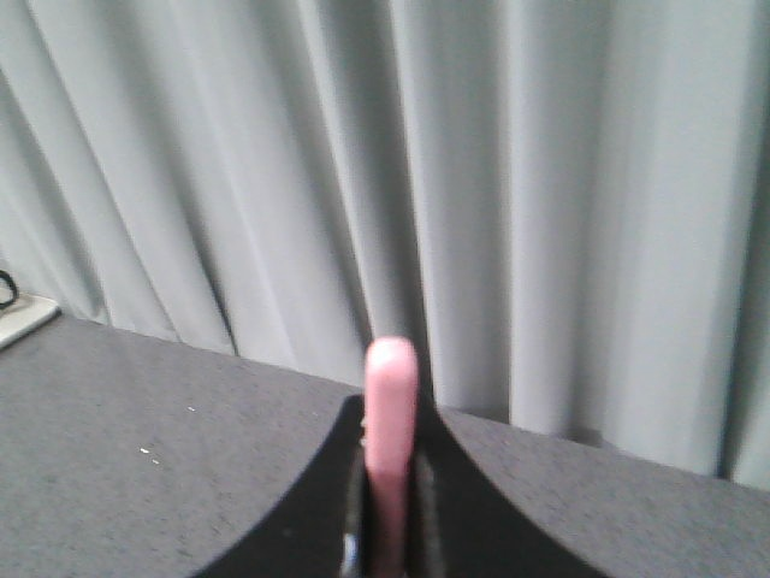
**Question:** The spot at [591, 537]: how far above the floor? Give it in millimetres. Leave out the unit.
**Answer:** 0

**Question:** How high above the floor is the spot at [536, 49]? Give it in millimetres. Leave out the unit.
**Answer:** 365

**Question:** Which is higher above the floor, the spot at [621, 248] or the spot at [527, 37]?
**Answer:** spot at [527, 37]

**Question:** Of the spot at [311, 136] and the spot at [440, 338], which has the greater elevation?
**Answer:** spot at [311, 136]

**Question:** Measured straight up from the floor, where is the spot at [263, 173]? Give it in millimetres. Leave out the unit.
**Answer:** 260

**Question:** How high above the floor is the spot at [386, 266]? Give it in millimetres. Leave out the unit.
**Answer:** 157

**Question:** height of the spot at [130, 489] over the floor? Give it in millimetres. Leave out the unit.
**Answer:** 0

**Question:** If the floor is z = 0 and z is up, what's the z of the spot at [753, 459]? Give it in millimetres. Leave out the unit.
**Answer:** 25

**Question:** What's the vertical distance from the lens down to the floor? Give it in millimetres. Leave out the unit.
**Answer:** 435

